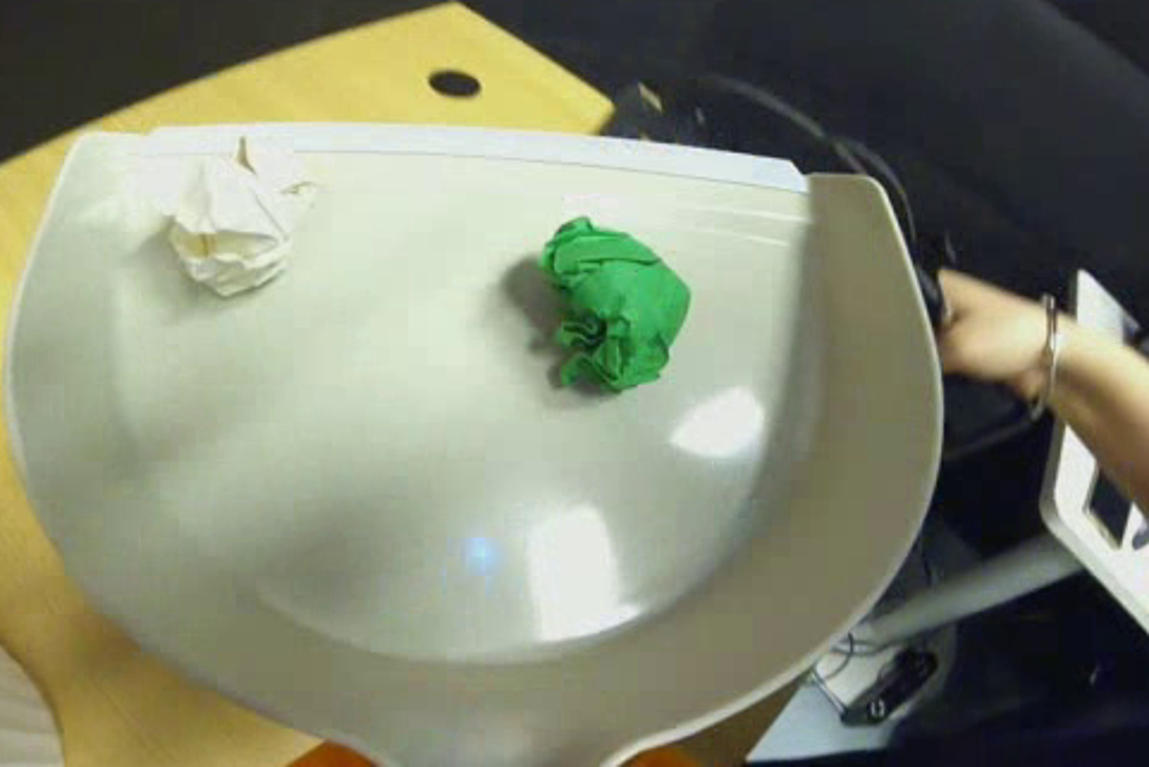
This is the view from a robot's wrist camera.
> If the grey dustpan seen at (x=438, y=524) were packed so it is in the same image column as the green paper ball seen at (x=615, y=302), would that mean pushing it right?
yes
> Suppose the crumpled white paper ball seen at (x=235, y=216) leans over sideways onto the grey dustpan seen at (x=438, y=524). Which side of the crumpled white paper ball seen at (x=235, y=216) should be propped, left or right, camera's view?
right
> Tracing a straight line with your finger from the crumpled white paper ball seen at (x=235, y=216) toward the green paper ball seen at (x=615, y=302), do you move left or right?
right
